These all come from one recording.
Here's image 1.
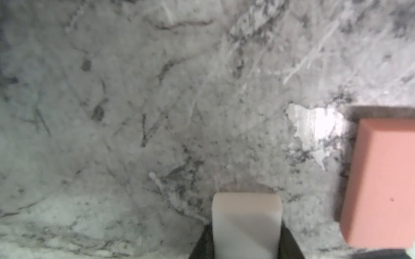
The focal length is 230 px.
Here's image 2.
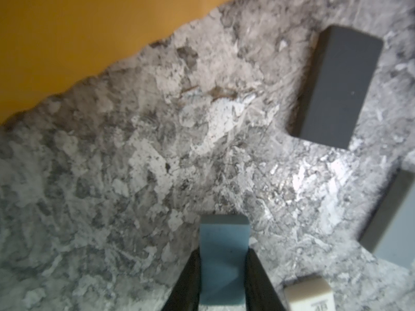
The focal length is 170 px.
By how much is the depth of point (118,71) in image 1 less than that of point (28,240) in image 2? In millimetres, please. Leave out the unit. 21
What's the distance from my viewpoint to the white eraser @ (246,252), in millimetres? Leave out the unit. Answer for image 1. 85
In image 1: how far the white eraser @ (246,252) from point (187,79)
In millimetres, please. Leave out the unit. 61
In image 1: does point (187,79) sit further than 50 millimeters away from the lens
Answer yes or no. Yes.
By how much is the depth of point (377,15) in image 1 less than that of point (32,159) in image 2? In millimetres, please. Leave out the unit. 33
